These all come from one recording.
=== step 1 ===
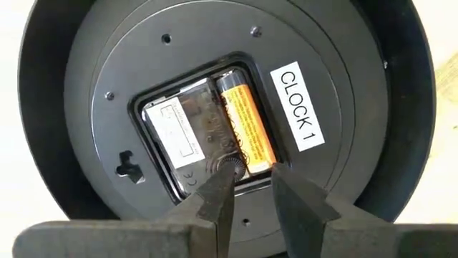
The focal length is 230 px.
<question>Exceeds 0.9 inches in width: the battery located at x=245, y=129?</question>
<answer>No</answer>
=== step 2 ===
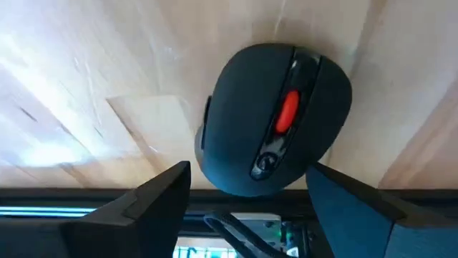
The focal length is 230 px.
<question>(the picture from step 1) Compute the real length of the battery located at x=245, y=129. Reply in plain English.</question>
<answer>In the real world, the longest dimension of the battery located at x=245, y=129 is about 1.9 inches.</answer>
